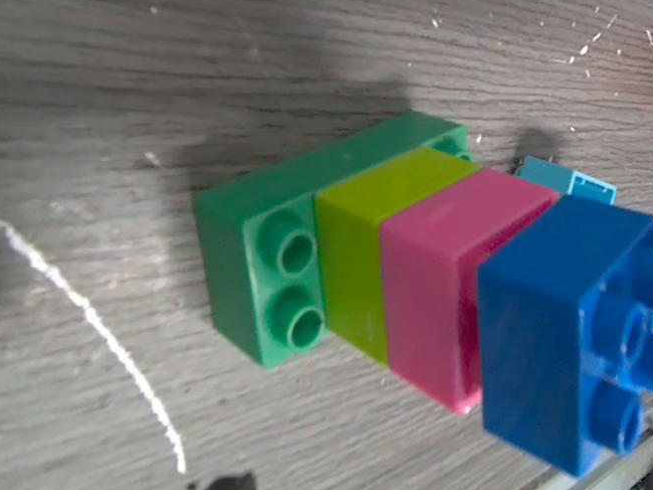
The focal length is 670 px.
Input: Give me the direct distance from the point at <28, 184> to the point at <213, 349>. (in cm) No need to be exact.
Output: 5 cm.
Input: So how far away from us is the point at <213, 349> in this picture (cm)? No need to be exact.
Output: 16 cm.
Input: Find which of the point at <528, 242> and the point at <520, 25> lies farther from the camera.
Output: The point at <520, 25>.
Input: Is the point at <228, 275> more than 9 cm from where the picture was taken?
Output: Yep.
Input: At what distance from the camera does the point at <28, 184> appear (cm)? No need to be exact.
Output: 12 cm.
